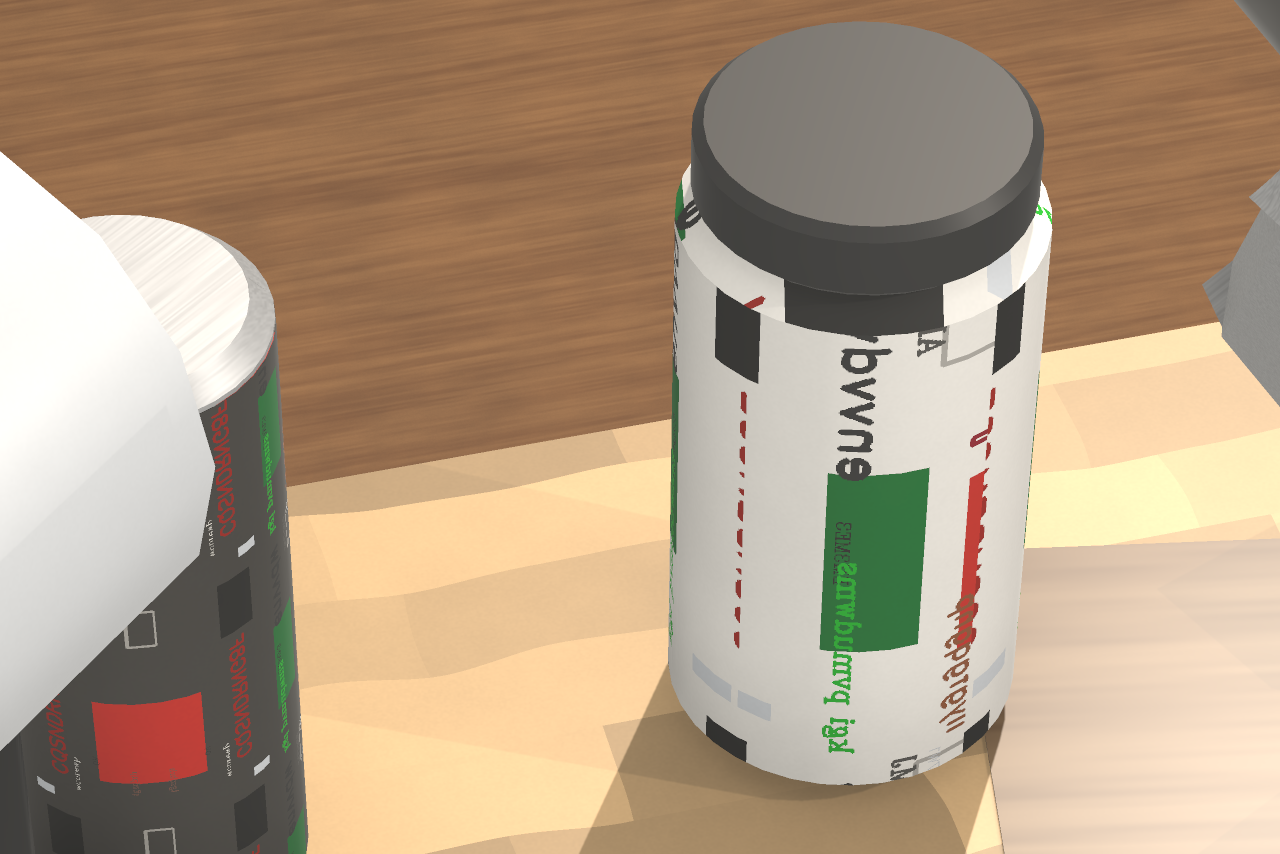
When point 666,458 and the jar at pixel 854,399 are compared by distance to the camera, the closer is the jar at pixel 854,399.
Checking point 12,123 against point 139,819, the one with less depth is point 139,819.
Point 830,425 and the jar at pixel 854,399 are seven millimetres apart.
